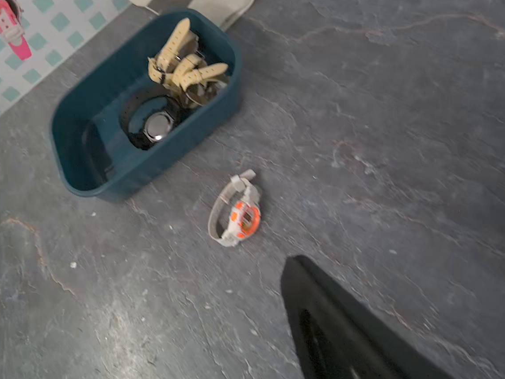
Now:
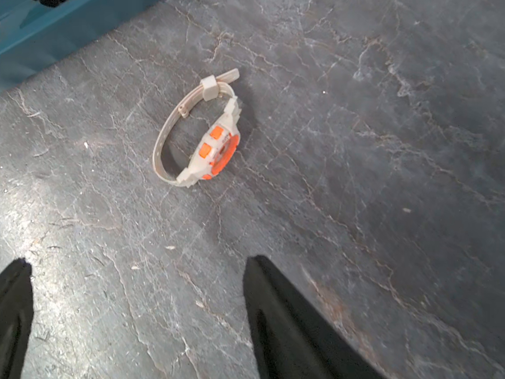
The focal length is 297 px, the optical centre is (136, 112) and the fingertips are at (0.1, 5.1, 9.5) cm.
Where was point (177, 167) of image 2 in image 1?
[223, 231]
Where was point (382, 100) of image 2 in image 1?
[355, 177]
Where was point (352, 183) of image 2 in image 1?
[347, 235]
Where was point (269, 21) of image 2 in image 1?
[272, 140]
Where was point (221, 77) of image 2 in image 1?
[243, 175]
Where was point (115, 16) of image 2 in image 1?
[180, 150]
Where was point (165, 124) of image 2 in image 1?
[214, 208]
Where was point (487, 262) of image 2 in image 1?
[470, 288]
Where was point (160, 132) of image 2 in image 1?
[211, 212]
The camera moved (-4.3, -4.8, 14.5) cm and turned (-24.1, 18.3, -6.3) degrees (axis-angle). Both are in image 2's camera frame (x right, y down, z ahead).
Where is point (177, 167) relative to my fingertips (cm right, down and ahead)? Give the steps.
In image 1: (223, 231)
Lens distortion: small, but non-square pixels can throw off triangulation
Depth by eye ≈ 18.7 cm
Right of the camera ≈ 2.6 cm
Down from the camera ≈ 3.2 cm
From the fingertips = (right, down, depth) - fingertips = (2.6, 3.2, 18.7) - (0.1, 5.1, 9.5) = (2.5, -1.9, 9.2) cm
Would closing now pinch that exact spot? no
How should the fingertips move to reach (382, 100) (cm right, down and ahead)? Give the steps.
In image 1: (355, 177)
Lens distortion: small
With the camera's turn undone = (355, 177) rotated by (24.1, -18.3, 6.3) degrees = (230, 64)
Parallax in x = 230 - 382 = -152 px
Pixels from centre = 230 - 136 = 94 px
Depth = (focal length · move right - pixels from centre · move ahead) / parallax = (297 · (-4.3) - 94 · 14.5) / (-152) = (-1277.1 - 1363) / (-152) = -2640.1 / (-152) = 17.4 cm
Right of the camera = (x - centre x) · depth / focal length = (382 - 136) · 17.4 / 297 = 14.4 cm
Down from the camera = (y - centre y) · depth / focal length = (100 - 112) · 17.4 / 297 = -0.7 cm
From the fingertips = (right, down, depth) - fingertips = (14.4, -0.7, 17.4) - (0.1, 5.1, 9.5) = (14.3, -5.8, 7.9) cm
Would closing now pinch that exact spot? no
